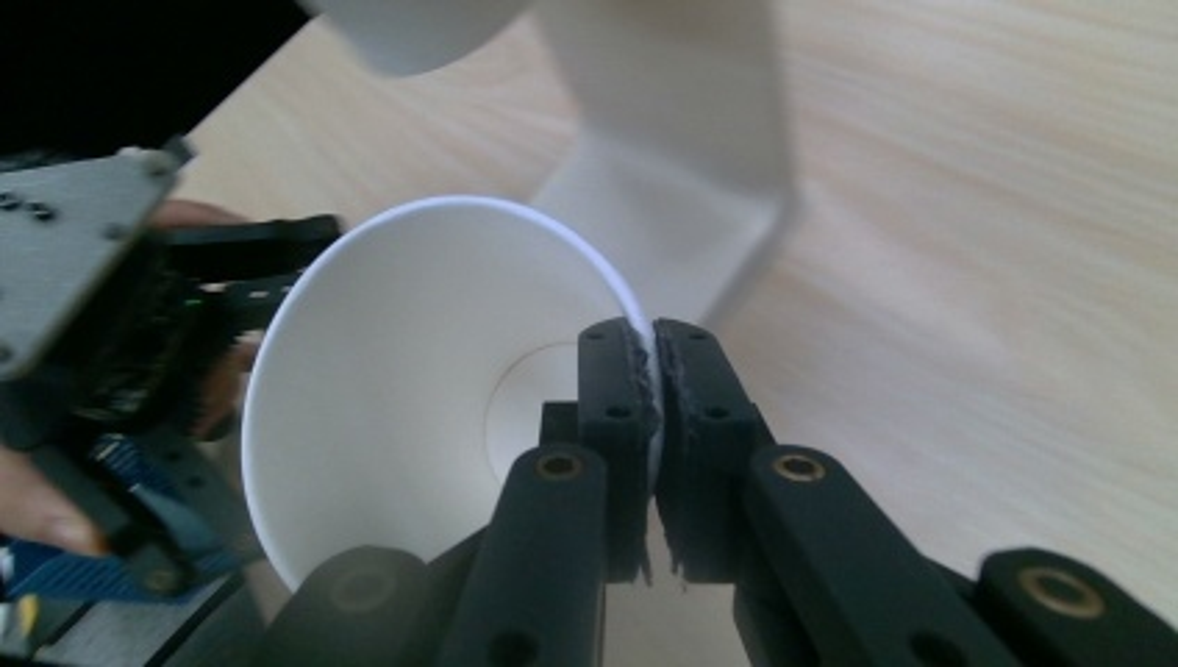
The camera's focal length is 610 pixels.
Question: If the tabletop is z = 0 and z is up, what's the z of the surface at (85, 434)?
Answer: 9.6 cm

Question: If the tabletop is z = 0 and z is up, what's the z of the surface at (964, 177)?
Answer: 0.0 cm

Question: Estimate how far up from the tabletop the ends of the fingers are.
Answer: 9.6 cm

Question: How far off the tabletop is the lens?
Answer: 19.5 cm

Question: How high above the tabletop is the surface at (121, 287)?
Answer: 11.0 cm

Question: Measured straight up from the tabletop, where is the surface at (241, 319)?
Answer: 7.9 cm

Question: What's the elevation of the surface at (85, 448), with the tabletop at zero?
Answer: 9.5 cm

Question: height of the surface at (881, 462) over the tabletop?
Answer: 0.0 cm

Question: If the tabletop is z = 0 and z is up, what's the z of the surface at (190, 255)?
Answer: 9.5 cm

